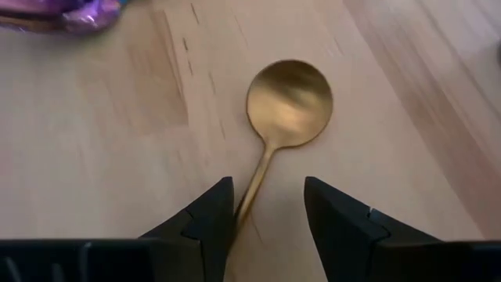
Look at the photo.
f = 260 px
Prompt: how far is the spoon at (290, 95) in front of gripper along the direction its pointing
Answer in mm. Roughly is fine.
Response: 40 mm

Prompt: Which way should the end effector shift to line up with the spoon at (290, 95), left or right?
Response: right

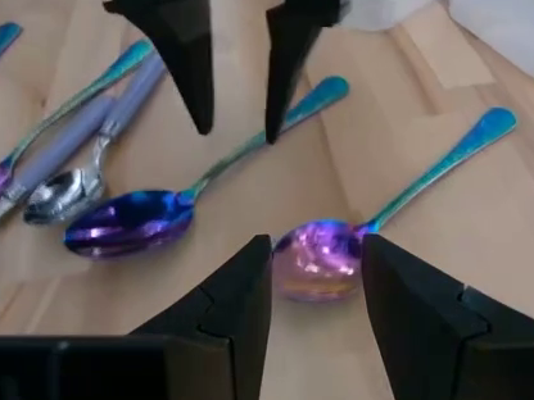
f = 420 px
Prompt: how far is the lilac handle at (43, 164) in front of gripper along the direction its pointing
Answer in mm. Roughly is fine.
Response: 142 mm

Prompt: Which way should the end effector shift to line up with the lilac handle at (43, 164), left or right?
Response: left

